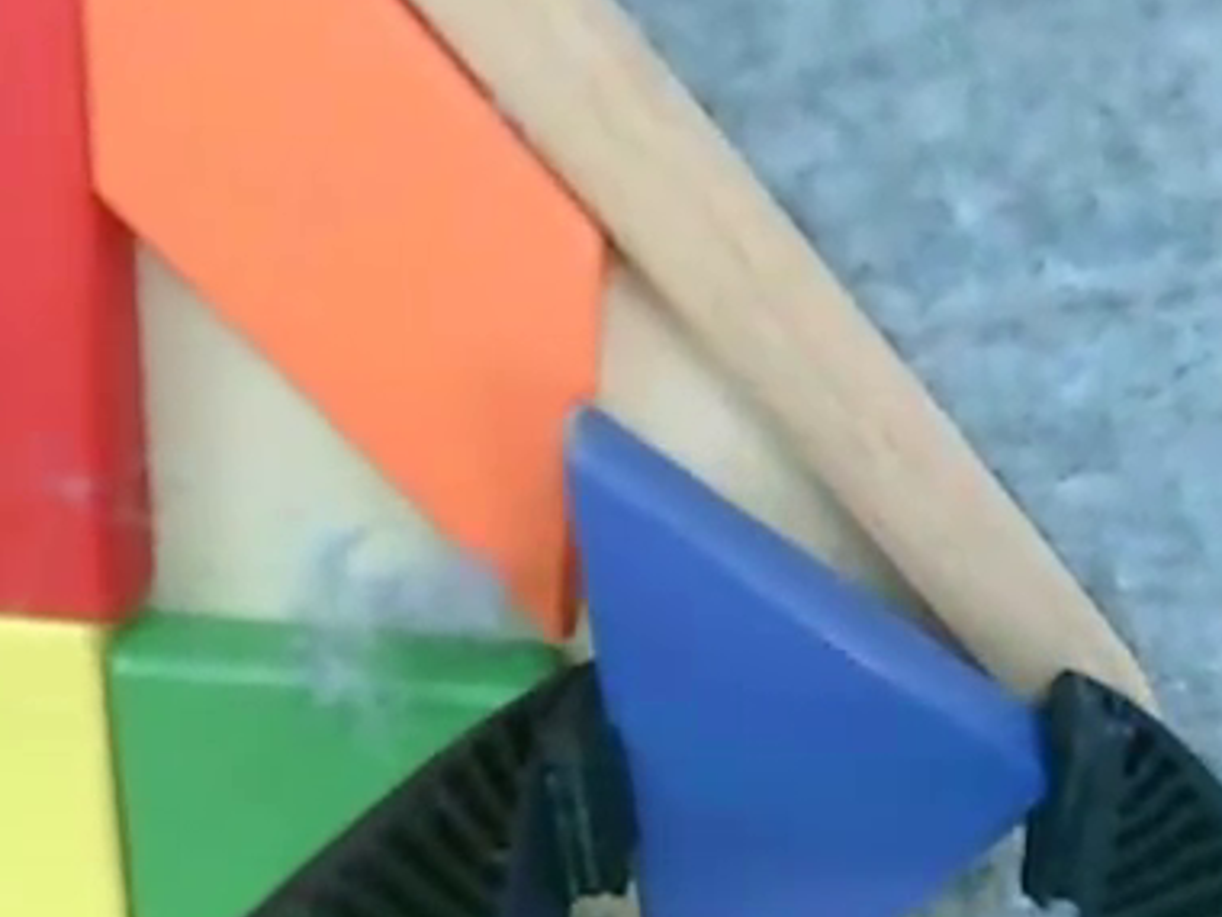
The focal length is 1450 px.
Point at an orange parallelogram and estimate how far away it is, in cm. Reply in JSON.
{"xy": [326, 191], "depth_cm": 10.2}
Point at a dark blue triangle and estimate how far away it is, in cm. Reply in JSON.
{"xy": [779, 751], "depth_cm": 10.8}
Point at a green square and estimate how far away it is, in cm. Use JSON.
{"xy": [278, 764], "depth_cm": 12.2}
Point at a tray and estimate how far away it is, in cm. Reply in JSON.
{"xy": [779, 365], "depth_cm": 10.9}
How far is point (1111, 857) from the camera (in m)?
0.100
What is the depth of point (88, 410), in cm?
10.8
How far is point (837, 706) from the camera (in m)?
0.106
